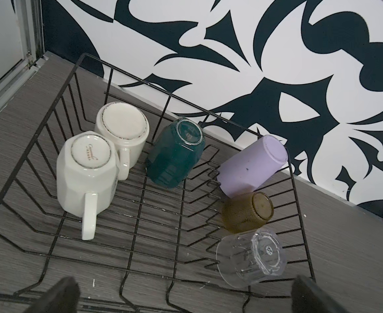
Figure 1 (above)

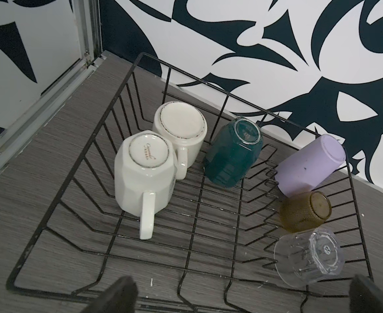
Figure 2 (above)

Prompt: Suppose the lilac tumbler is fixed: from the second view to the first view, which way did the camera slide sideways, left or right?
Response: right

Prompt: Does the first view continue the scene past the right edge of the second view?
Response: yes

